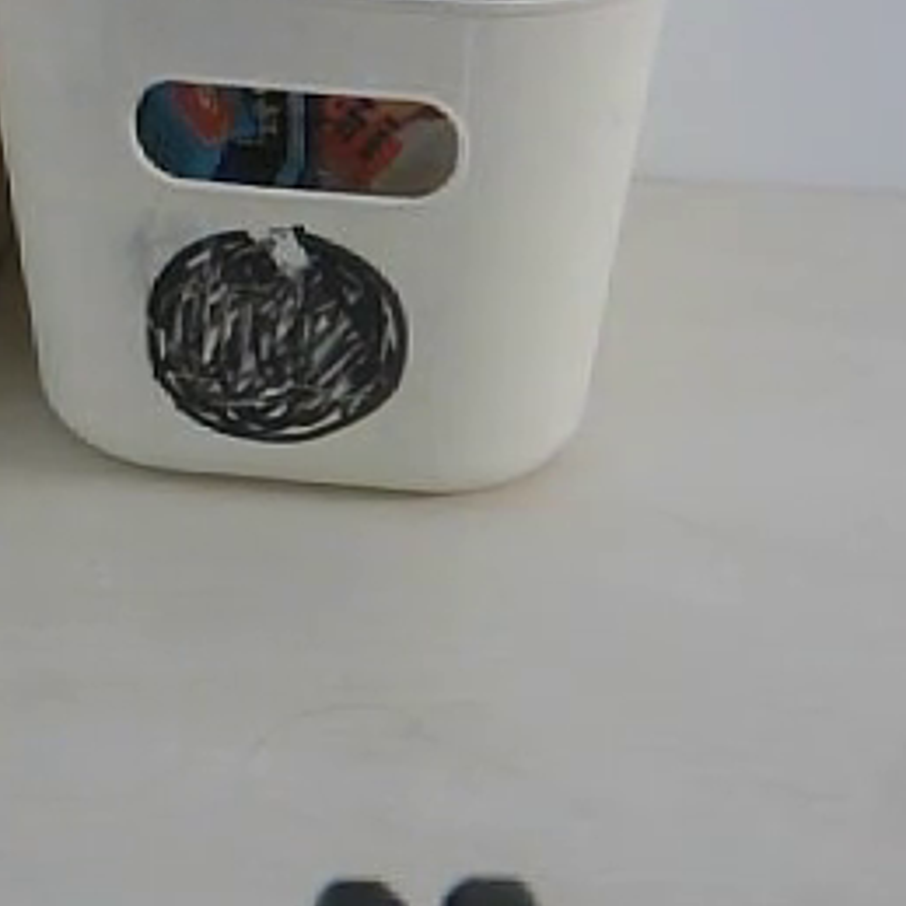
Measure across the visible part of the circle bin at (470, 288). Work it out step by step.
Real size ≈ 15.7 cm
Edges: (5, 132), (638, 132)
Size in the image = 638 − 5 = 633 px
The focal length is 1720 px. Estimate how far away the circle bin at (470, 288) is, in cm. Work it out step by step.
Depth = focal length × real size ÷ size in the image = 1720 × 15.7 ÷ 633 = 42.7 cm
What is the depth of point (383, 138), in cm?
49.3
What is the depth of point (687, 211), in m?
0.641
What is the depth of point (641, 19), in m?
0.403
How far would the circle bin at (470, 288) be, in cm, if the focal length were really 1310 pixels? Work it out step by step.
Depth = focal length × real size ÷ size in the image = 1310 × 15.7 ÷ 633 = 32.5 cm
